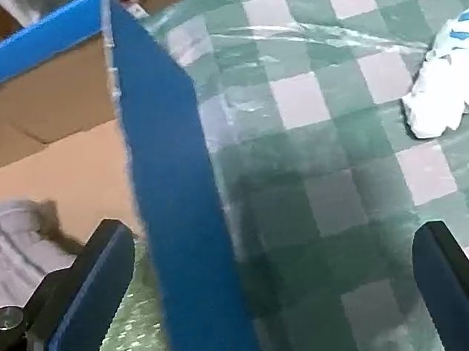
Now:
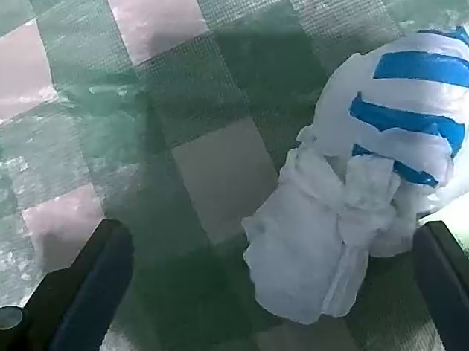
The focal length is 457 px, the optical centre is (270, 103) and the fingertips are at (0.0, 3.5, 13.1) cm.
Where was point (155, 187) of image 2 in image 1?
[349, 76]
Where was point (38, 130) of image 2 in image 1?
[281, 43]
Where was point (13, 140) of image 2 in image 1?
[265, 47]
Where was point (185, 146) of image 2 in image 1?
[364, 59]
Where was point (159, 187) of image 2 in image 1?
[351, 76]
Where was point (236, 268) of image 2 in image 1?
[390, 118]
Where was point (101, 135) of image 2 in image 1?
[319, 49]
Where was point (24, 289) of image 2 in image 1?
[264, 121]
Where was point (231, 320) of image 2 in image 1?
[382, 147]
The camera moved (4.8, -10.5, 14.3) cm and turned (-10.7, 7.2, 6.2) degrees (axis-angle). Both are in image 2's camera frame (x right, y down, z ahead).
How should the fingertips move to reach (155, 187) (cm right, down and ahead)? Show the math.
Match in image 1: (349, 76)
Lens distortion: small
With the camera's turn undone = (349, 76) rotated by (10.7, -7.2, -6.2) degrees = (284, -16)
Parallax in y = -16 - 187 = -203 px
Pixels from centre = -16 - 103 = -119 px
Depth = (focal length * move down - pixels from centre * move ahead) / parallax = (457 * (-10.5) - (-119) * 14.3) / (-203) = (-4798.5 - (-1701.7)) / (-203) = -3096.8 / (-203) = 15.3 cm
Right of the camera ~ -4.0 cm
Down from the camera ~ 2.9 cm
From the fingertips = (right, down, depth) - fingertips = (-4.0, 2.9, 15.3) - (0.0, 3.5, 13.1) = (-4.0, -0.6, 2.2) cm
Between the fingers? no
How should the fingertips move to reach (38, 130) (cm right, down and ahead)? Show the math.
Match in image 1: (281, 43)
Lens distortion: too large to triangulate
Depth ~ 15.0 cm
Right of the camera ~ -8.4 cm
Down from the camera ~ 1.0 cm
From the fingertips = (right, down, depth) - fingertips = (-8.4, 1.0, 15.0) - (0.0, 3.5, 13.1) = (-8.4, -2.5, 1.9) cm
Between the fingers? no
